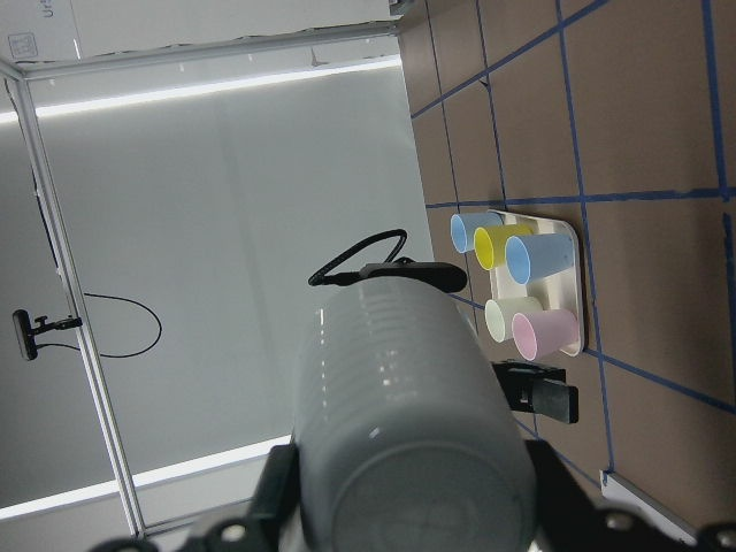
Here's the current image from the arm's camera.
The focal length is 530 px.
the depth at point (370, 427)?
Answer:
I'd say 12.5 cm.
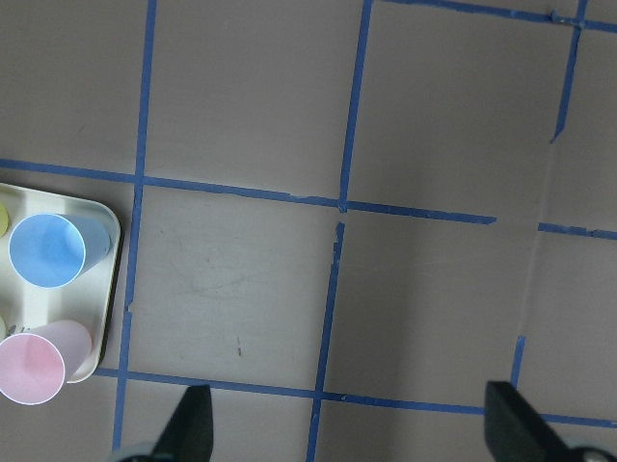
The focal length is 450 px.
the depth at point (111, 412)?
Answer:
I'd say 55.1 cm.
